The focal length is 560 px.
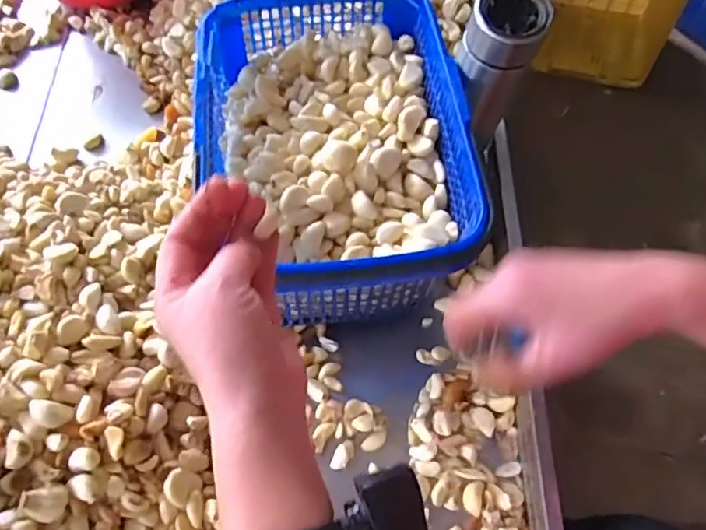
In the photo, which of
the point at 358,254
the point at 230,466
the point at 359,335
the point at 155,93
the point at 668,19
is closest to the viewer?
the point at 230,466

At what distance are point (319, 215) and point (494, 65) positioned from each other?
194 mm

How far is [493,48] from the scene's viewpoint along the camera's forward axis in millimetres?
476

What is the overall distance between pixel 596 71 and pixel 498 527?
141.0cm

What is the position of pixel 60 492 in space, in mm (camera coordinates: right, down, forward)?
(-242, 189, 435)

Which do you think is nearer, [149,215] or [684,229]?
[149,215]

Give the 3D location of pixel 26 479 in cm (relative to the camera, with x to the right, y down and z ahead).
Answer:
(-27.5, 18.1, 44.1)

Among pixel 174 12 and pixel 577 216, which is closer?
pixel 174 12

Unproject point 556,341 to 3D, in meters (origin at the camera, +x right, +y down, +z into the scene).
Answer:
(0.116, 0.045, 0.322)

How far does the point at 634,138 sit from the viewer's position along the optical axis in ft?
5.138

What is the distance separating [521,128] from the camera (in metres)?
1.630

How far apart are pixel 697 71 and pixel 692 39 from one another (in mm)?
84

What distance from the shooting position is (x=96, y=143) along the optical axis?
71.6cm

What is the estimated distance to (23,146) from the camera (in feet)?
2.342

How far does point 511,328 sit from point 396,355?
0.865 feet

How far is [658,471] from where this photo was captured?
3.589ft

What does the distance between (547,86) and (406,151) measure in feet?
4.016

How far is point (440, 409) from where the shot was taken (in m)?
0.536

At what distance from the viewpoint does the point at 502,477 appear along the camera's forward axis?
508 millimetres

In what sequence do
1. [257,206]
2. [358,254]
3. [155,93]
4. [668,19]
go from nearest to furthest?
1. [257,206]
2. [358,254]
3. [155,93]
4. [668,19]

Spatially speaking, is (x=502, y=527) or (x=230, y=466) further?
(x=502, y=527)

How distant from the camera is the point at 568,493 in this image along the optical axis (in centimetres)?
107.8

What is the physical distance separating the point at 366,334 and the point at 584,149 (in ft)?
4.118
